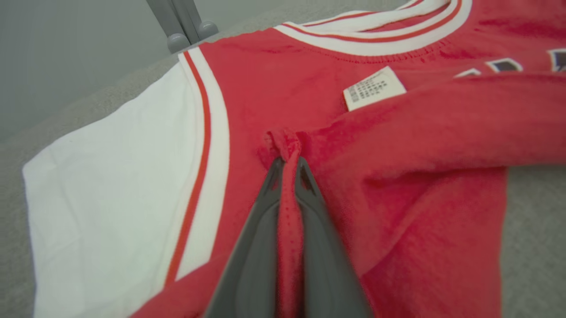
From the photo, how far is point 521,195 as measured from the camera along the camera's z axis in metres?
0.09

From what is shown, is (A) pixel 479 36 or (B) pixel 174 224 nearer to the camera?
(B) pixel 174 224

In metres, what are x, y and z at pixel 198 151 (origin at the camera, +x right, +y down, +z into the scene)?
(-0.045, 0.000, 0.115)

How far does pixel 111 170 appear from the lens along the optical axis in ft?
0.38

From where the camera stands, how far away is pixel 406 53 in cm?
13.3

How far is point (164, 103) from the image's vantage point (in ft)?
0.46

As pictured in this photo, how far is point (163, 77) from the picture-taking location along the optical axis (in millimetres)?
155

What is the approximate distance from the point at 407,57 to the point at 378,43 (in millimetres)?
23

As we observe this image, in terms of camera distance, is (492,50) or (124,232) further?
(492,50)

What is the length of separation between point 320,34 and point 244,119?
9.1cm

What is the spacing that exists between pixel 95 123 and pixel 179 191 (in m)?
0.09

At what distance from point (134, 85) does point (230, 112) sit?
0.10 meters

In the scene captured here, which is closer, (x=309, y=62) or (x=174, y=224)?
(x=174, y=224)

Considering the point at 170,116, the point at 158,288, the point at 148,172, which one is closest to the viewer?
the point at 158,288

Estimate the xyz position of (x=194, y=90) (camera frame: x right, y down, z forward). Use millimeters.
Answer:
(-58, -40, 139)

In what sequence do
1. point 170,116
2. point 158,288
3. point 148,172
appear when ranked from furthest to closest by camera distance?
point 170,116 > point 148,172 > point 158,288

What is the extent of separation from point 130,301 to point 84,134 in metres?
0.11

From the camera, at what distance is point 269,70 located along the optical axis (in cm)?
14.2

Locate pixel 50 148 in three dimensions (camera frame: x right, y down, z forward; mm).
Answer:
(-150, -3, 131)

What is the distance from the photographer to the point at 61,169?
12.0cm

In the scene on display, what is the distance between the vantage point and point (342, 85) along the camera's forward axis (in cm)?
12.9

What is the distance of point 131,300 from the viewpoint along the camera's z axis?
3.19 inches

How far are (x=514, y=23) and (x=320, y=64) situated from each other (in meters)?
0.13
